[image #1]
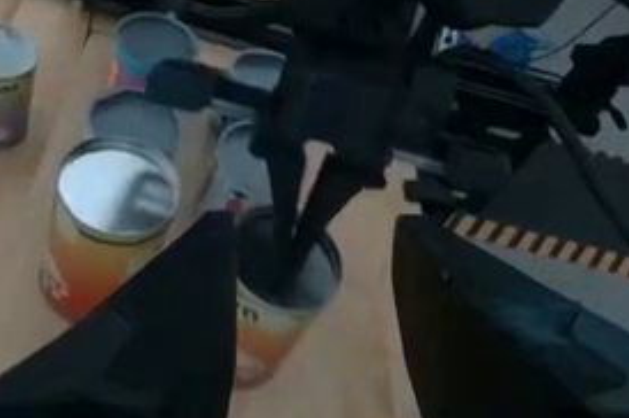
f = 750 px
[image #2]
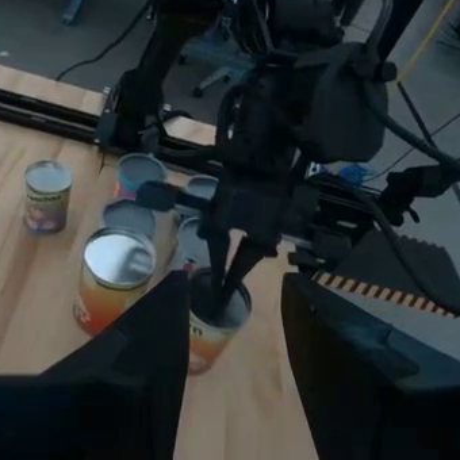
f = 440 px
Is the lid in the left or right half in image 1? left
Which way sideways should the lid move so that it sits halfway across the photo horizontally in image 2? right
